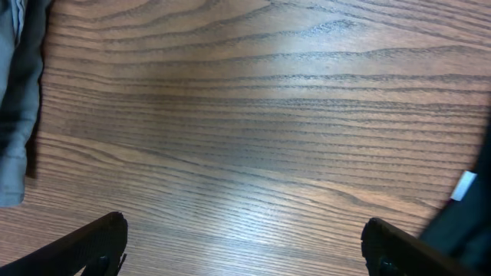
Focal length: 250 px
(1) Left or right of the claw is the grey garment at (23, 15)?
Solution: Left!
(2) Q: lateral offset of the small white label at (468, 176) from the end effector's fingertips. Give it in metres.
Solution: Roughly 0.181 metres to the right.
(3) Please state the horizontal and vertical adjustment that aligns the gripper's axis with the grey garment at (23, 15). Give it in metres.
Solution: Move the gripper 0.120 metres to the left and 0.073 metres up.
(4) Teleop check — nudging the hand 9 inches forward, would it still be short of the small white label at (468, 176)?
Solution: no
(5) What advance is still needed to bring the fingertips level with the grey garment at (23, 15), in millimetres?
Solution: The grey garment at (23, 15) is 79 millimetres ahead.
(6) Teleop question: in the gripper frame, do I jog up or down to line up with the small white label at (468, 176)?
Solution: Move down.
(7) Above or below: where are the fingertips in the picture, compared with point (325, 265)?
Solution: In the picture, the fingertips are above point (325, 265).
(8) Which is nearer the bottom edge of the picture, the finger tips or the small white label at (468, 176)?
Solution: The finger tips are closer to the bottom edge than the small white label at (468, 176).
